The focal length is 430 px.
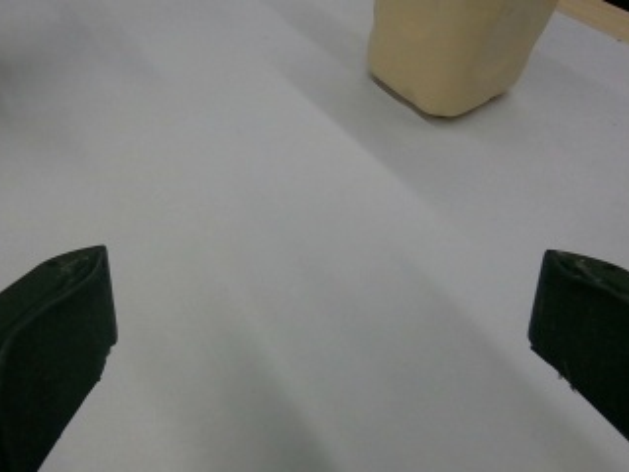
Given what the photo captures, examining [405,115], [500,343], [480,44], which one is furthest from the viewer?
[405,115]

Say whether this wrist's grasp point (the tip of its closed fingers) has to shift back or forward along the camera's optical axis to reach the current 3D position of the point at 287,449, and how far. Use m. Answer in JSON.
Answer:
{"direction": "forward", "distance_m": 0.047}

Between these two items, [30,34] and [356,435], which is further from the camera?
[30,34]

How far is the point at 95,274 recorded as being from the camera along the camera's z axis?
0.075 metres

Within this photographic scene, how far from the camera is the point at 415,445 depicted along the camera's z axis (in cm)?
16.4

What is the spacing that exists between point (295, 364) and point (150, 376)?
0.198 ft

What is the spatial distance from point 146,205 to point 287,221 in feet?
0.254

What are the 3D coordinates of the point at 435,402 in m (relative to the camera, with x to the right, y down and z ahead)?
(0.048, 0.066, 0.174)

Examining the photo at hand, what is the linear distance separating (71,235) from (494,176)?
0.765ft

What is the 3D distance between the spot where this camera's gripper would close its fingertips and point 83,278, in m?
0.058

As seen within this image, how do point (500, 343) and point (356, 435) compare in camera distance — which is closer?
point (356, 435)

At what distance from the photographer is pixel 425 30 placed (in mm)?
240

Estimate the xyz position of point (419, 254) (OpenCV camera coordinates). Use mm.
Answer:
(51, 9, 216)

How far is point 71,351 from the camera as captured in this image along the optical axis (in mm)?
68

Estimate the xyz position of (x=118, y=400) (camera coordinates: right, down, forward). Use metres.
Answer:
(-0.079, 0.066, 0.166)

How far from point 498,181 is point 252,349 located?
0.166 m

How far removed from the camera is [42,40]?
1.047 feet

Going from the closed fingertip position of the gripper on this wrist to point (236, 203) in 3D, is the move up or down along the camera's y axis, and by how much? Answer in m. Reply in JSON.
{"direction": "up", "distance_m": 0.024}

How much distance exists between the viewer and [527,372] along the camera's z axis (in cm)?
18.3

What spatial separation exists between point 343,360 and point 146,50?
0.902 feet

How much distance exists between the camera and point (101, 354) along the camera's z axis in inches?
3.03

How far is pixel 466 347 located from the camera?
0.188 metres

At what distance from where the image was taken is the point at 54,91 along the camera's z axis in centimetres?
28.1

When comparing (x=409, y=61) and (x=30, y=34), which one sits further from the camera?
(x=30, y=34)

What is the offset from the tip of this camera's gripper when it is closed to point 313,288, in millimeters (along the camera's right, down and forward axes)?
(-2, 18, 89)

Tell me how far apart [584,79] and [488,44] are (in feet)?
0.408

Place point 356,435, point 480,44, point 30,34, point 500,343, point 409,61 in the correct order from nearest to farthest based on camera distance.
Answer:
1. point 356,435
2. point 500,343
3. point 480,44
4. point 409,61
5. point 30,34
